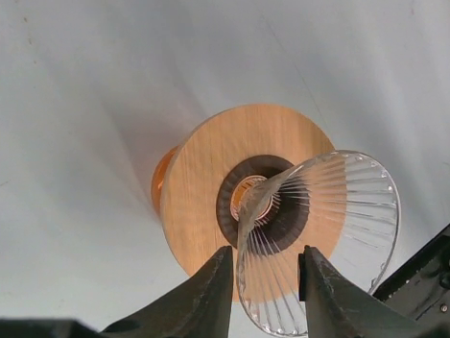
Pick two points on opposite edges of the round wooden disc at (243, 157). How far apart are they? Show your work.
Actual size ~ 10.3 cm
Edges: (164, 229), (295, 111)
Size in the image = sqrt((295 - 164)**2 + (229 - 111)**2) = 176 px
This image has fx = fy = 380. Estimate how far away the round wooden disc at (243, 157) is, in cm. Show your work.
Distance from the camera = focal length * actual size / size in the image = 380 * 10.3 / 176 = 22.2 cm
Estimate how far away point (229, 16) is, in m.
0.34
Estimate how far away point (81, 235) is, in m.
0.31
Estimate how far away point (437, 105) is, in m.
0.47
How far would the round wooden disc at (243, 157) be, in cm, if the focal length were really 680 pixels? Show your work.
Distance from the camera = focal length * actual size / size in the image = 680 * 10.3 / 176 = 39.8 cm
